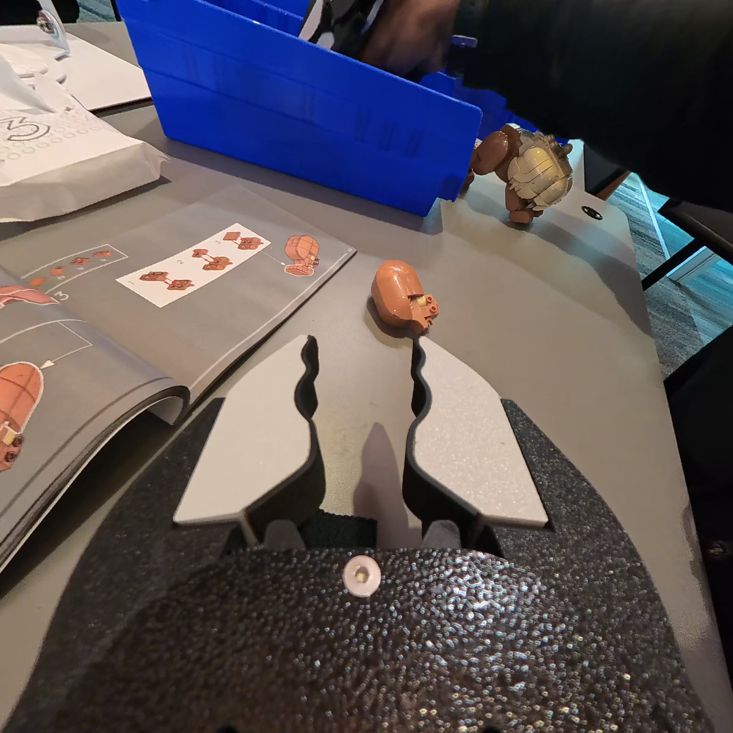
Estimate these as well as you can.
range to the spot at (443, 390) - 95 millimetres
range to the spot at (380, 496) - 163 millimetres
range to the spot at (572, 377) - 253 millimetres
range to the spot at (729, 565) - 184 millimetres
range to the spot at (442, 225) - 336 millimetres
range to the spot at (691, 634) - 165 millimetres
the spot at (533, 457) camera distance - 74 millimetres
